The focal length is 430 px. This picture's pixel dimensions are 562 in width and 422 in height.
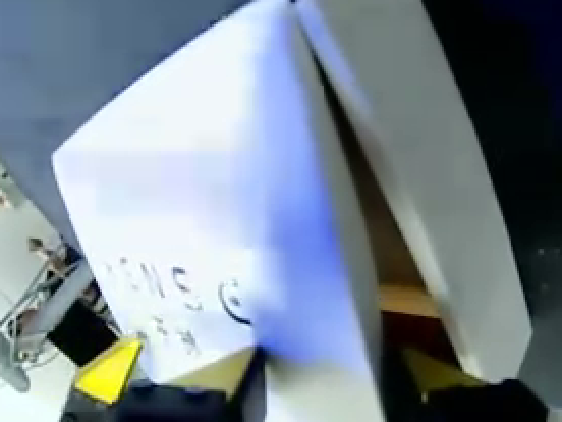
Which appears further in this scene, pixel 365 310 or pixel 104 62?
pixel 104 62

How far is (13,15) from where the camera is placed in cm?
22.0

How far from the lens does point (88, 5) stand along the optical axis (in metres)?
0.16

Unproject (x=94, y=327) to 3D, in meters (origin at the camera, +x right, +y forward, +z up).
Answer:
(-0.906, 1.877, -0.566)

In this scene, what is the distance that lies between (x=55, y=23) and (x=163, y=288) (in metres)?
0.16

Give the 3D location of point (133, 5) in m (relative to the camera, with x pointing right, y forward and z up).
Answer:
(-0.060, 0.147, 0.079)

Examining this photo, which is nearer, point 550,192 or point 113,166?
point 550,192

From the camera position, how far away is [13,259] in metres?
2.50

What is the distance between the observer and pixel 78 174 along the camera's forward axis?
17.8 cm

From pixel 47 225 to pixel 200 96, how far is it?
119.76 inches

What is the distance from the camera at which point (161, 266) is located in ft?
0.46

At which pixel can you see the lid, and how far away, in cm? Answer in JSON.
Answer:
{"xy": [231, 213], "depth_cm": 9.8}

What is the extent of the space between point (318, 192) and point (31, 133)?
0.39 m

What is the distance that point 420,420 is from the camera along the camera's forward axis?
0.255ft

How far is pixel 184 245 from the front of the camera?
0.398 feet

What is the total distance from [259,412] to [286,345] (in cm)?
2.1

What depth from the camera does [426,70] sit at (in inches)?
3.35
